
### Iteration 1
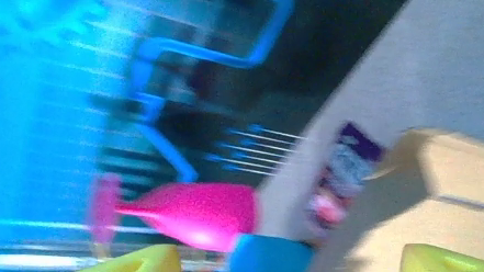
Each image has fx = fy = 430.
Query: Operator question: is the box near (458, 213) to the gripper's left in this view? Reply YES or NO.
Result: NO.

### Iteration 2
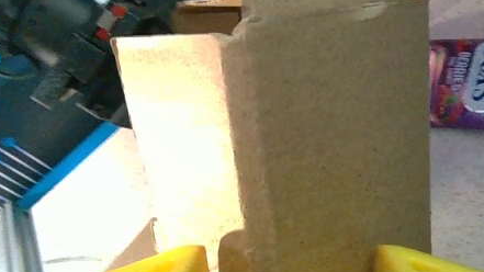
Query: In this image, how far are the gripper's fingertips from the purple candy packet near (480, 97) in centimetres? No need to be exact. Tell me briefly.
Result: Around 40 cm to the purple candy packet near (480, 97).
